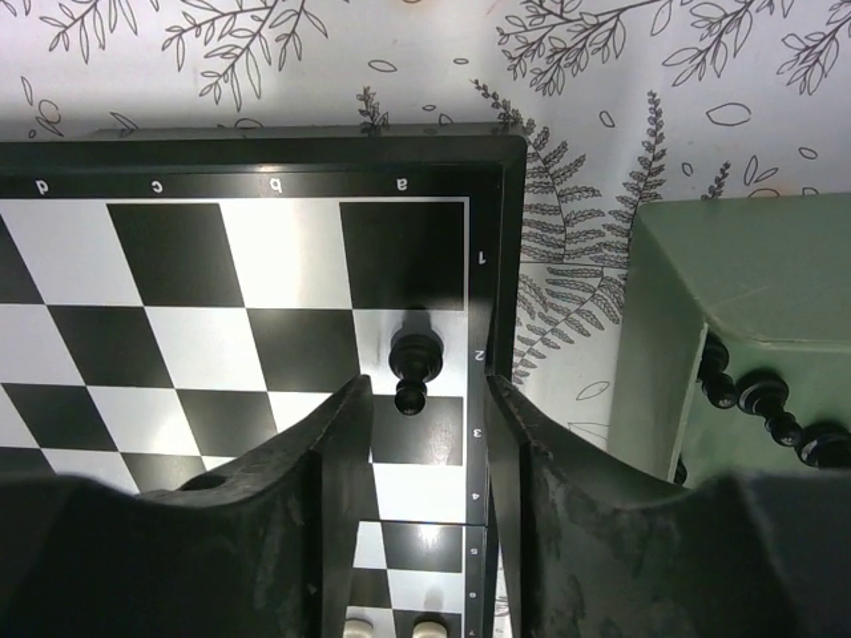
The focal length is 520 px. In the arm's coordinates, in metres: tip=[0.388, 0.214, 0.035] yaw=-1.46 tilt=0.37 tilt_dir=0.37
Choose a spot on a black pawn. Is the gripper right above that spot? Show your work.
Black pawn: at (418, 352)
Where the gripper would land: (424, 392)
Error right in the image ≈ -0.002 m
Error up in the image ≈ 0.010 m
Image right, in the arm's axes = (cos(yaw), sin(yaw)) = (cos(-1.46), sin(-1.46)) = (0.111, -0.994)
Image up, in the arm's axes = (-sin(yaw), cos(yaw)) = (0.994, 0.111)
Move = error right × image right + error up × image up = -0.002 × (0.111, -0.994) + 0.010 × (0.994, 0.111) = (0.010, 0.003) m
New position = tip + move = (0.388, 0.214) + (0.010, 0.003) = (0.398, 0.217) m
Distance to move = √(0.010² + 0.003²) = 0.010 m
Lined up (within 0.02 m)? 0.010 < 0.02, so yes
